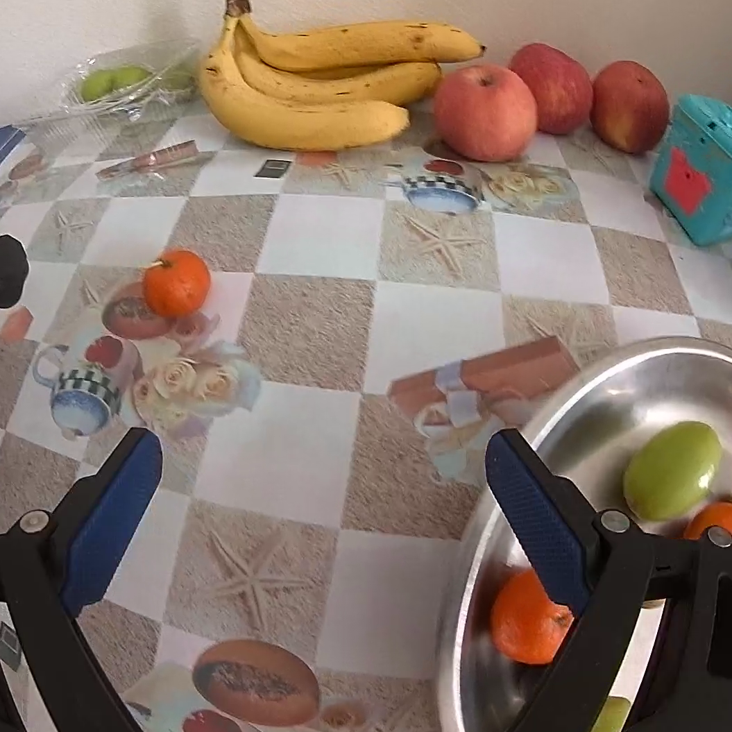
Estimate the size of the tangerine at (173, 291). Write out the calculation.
Physical span ~ 3.7 cm
Edges: (163, 318), (189, 250)
Span in pixels = sqrt((189 - 163)**2 + (318 - 250)**2) = 73 px
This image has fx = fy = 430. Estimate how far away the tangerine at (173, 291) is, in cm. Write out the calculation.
Depth = focal length * physical span / span in pixels = 430 * 3.7 / 73 = 21.8 cm
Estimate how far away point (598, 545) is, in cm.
6.0
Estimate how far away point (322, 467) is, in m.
0.170
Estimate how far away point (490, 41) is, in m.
0.304
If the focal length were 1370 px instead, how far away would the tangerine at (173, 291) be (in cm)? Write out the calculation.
Depth = focal length * physical span / span in pixels = 1370 * 3.7 / 73 = 69.4 cm
